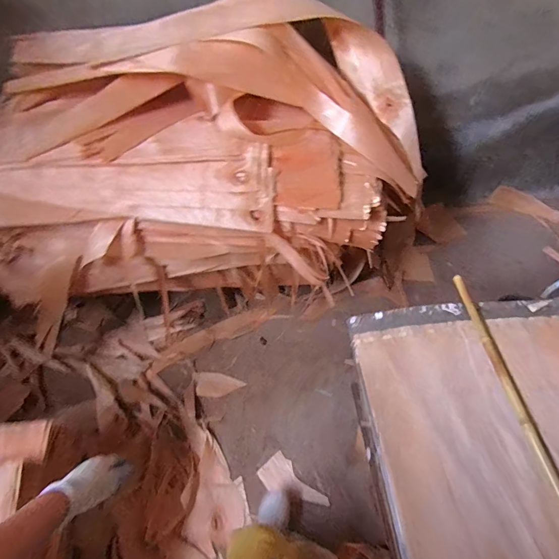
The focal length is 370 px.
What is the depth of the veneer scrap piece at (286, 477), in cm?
124.2
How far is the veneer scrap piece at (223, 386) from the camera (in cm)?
146.1
